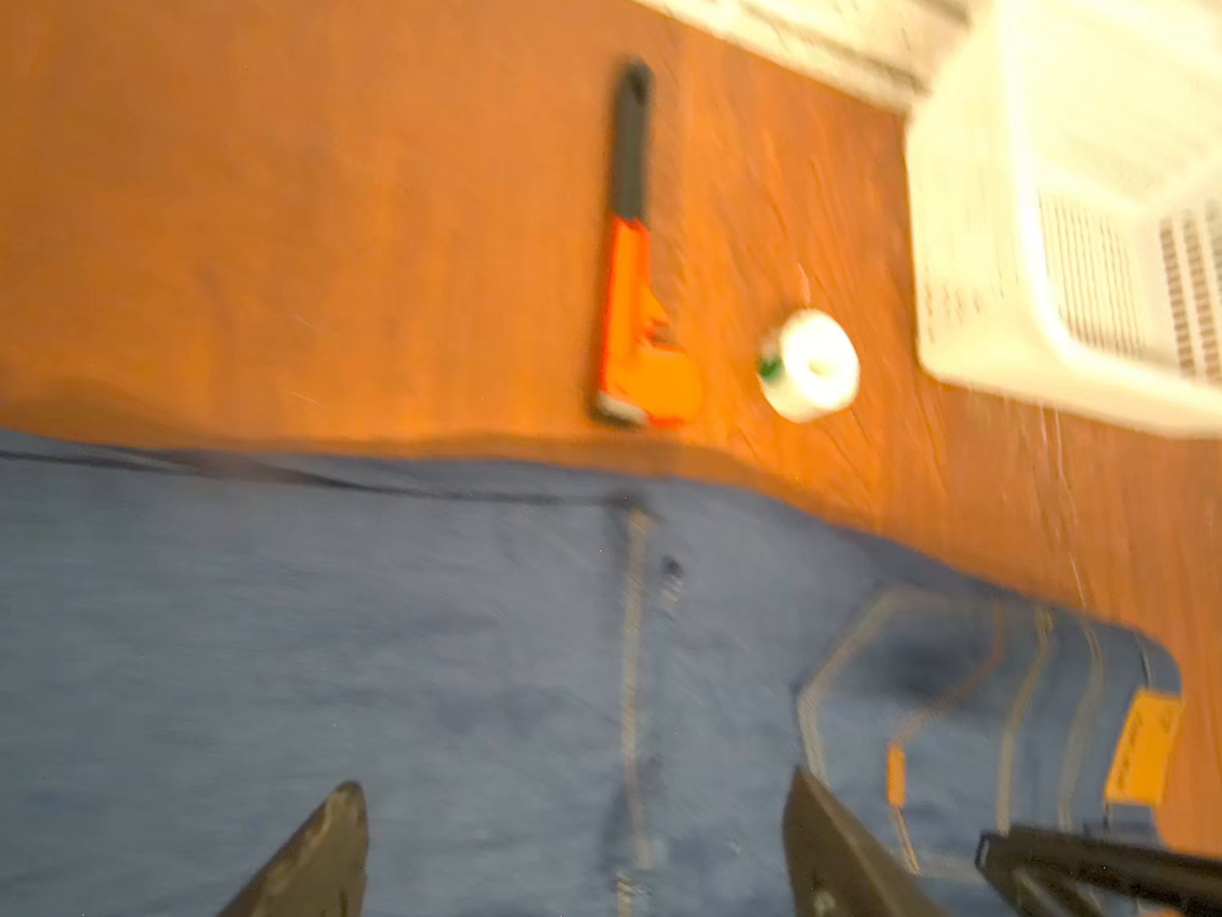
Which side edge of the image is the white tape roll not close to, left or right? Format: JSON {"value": "left"}
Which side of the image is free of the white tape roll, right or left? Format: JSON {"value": "left"}
